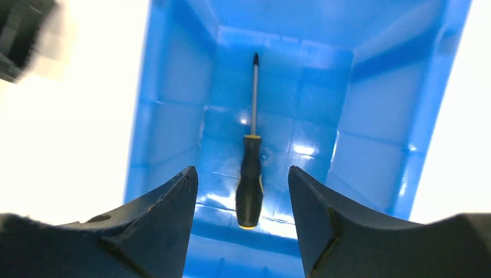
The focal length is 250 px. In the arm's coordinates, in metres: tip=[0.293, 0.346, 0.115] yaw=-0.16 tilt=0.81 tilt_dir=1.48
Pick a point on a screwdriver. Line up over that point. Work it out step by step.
Screwdriver: pixel (250, 174)
Where the gripper would land: (250, 155)
Offset right in the picture ≈ 0.000 m
Offset up in the picture ≈ -0.016 m
Picture right, in the arm's axes = (cos(yaw), sin(yaw)) = (cos(-0.16), sin(-0.16)) = (0.987, -0.159)
Picture up, in the arm's axes = (-sin(yaw), cos(yaw)) = (0.159, 0.987)
Move = offset right * picture right + offset up * picture up = 0.000 * (0.987, -0.159) + (-0.016) * (0.159, 0.987) = (-0.003, -0.016) m
Target = tip + move = (0.293, 0.346) + (-0.003, -0.016) = (0.290, 0.330) m
Length of the move = sqrt((-0.003)^2 + (-0.016)^2) = 0.016 m
Already lined up (within 0.02 m)? 0.016 < 0.02, so yes
